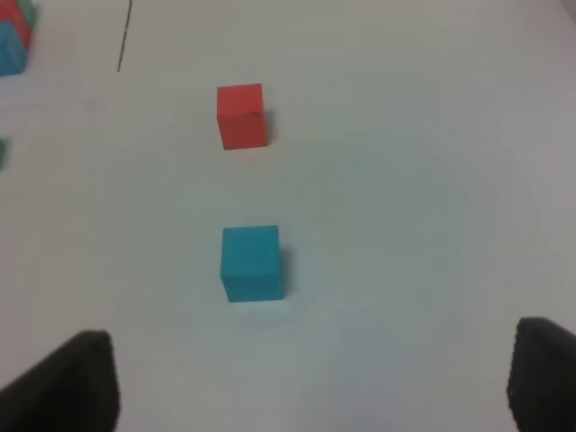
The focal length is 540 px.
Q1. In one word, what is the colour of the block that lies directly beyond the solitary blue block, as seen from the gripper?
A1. Red

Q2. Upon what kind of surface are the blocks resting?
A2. The blocks are resting on a smooth, pale, flat surface.

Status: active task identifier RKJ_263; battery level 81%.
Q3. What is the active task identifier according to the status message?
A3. RKJ_263

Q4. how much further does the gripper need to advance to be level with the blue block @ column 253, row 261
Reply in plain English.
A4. Ignoring sideways offset, the blue block @ column 253, row 261 is ahead of the fingertips along the gripper's axis by 0.229 m.

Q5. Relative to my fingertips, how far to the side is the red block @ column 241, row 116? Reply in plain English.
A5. The side offset from the fingertips to the red block @ column 241, row 116 works out to 0.040 m left.

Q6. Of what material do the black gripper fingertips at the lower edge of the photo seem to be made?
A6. They seem to be made of a dark rubber or plastic material.

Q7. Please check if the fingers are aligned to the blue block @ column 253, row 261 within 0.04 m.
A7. No

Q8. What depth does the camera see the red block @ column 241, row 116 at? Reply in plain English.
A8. The depth of the red block @ column 241, row 116 is 0.452 m.

